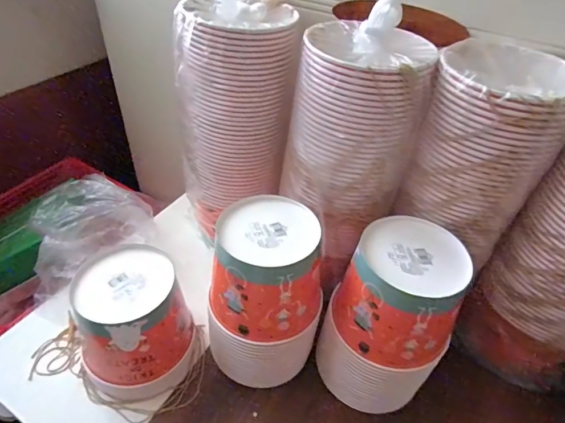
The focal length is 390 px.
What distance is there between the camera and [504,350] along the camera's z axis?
61.7cm

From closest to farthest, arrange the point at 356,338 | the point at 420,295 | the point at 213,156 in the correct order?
the point at 420,295 < the point at 356,338 < the point at 213,156

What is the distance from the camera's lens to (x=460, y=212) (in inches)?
20.05

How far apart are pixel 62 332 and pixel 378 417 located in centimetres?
51.6

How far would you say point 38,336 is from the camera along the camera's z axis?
2.051ft

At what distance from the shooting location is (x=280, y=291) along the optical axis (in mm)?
469

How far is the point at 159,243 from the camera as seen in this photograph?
779 millimetres

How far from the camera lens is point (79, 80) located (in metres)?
1.062

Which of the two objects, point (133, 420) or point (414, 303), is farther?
point (133, 420)

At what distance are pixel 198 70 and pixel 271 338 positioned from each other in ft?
1.279

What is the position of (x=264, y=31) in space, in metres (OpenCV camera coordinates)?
(-0.024, -0.241, 0.521)

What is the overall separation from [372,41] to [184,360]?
52.8cm

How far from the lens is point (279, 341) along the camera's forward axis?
53.7 cm

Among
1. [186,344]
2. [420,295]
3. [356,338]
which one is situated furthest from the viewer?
[186,344]

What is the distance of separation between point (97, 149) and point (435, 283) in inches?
43.36

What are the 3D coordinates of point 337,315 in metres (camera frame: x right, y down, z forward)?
(0.076, 0.143, 0.542)

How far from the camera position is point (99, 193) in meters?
0.811

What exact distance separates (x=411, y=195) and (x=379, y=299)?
0.164 m

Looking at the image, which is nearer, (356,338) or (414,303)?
(414,303)

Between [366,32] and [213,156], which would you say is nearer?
[366,32]

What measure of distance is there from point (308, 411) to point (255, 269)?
10.53 inches

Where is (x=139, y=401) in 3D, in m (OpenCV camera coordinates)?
(-0.207, 0.275, 0.565)

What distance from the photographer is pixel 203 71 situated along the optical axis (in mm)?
558
